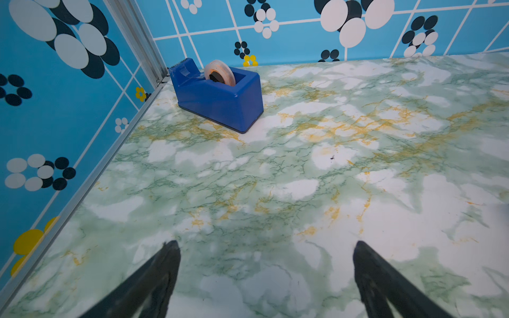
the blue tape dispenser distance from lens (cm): 26.2
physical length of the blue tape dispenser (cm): 18.0
